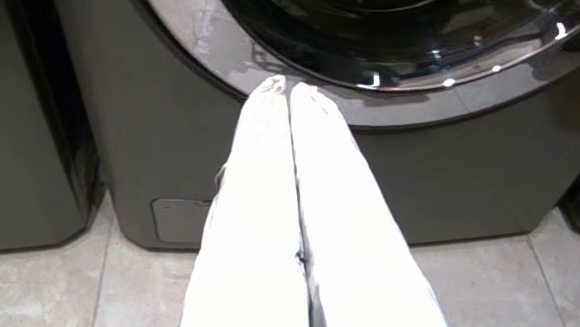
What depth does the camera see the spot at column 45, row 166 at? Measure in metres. That's 0.673 m.
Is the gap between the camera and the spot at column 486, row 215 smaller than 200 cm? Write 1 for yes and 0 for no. 1
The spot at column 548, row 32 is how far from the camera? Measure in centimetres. That's 54.7 cm.
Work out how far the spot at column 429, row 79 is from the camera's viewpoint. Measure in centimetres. Estimated at 56.8 cm.
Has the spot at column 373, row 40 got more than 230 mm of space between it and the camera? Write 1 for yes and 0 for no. 1
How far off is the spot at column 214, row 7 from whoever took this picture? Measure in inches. 18.3 in, roughly.
